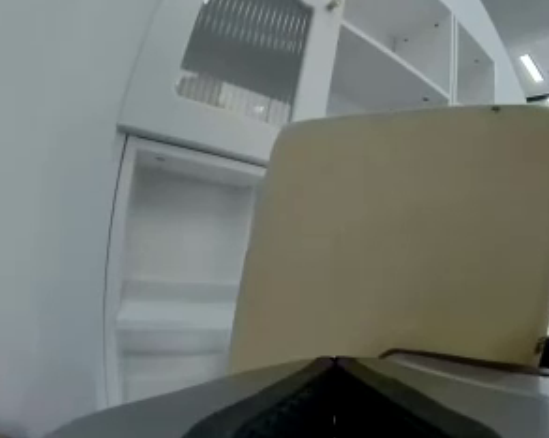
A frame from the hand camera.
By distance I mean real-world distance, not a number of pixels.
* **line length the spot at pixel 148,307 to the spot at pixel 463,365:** 45 cm
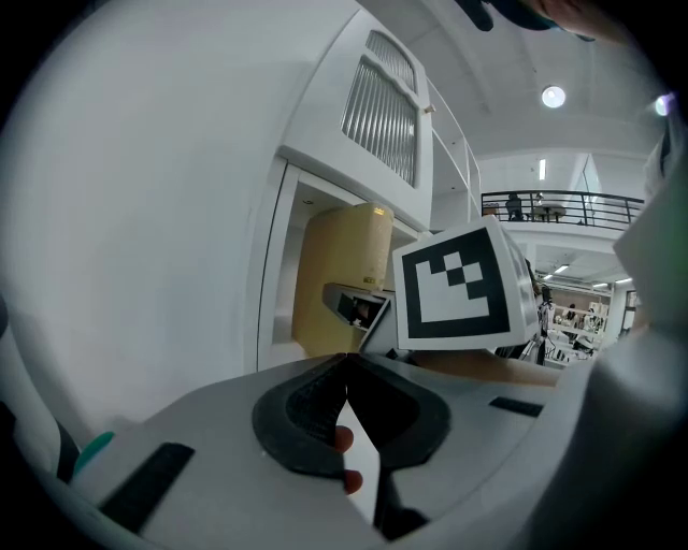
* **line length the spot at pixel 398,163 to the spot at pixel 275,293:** 27 cm
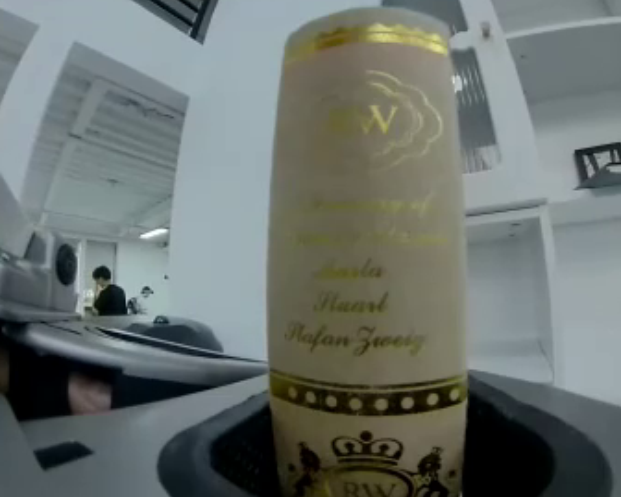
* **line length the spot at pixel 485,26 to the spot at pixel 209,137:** 135 cm
